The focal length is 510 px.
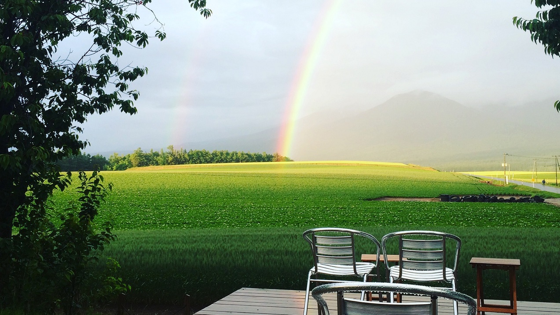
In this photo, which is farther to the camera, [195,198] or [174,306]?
[195,198]

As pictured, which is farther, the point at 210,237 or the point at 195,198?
the point at 195,198

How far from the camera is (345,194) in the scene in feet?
103

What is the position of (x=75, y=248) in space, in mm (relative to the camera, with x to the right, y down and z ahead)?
(-2057, 918, 5129)

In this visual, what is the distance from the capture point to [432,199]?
103ft

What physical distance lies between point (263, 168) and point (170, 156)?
12.7 m

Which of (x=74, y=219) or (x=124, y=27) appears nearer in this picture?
(x=74, y=219)

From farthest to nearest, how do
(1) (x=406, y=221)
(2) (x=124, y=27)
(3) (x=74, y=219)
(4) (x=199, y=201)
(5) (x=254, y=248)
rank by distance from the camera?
(4) (x=199, y=201) → (1) (x=406, y=221) → (5) (x=254, y=248) → (2) (x=124, y=27) → (3) (x=74, y=219)

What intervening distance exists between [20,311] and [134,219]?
17.4 meters

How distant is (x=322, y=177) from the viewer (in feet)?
146

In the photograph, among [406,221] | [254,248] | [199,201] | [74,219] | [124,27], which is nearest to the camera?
[74,219]

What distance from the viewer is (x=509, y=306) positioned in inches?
178

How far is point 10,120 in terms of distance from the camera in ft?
16.1

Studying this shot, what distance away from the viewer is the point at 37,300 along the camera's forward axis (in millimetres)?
5160

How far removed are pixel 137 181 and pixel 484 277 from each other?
33769mm

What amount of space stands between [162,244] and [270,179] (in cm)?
3001

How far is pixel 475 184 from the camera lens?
42.5 metres

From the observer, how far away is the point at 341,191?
3275cm

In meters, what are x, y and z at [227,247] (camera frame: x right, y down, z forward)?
(-0.96, 1.65, 9.34)

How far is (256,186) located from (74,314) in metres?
29.7

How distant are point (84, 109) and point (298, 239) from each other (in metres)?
5.94

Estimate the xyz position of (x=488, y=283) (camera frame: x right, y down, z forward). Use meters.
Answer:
(2.75, 1.66, 6.73)

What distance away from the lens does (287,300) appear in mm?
5285
